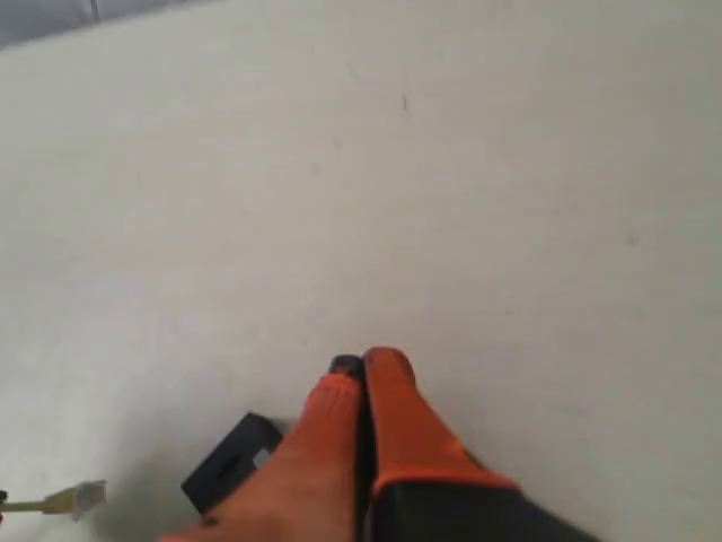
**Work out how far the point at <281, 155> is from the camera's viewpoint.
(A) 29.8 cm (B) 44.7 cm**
B

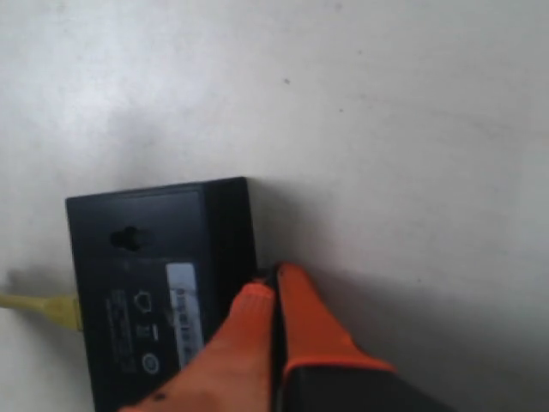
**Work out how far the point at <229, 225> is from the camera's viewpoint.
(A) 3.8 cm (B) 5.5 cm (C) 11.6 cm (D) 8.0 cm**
C

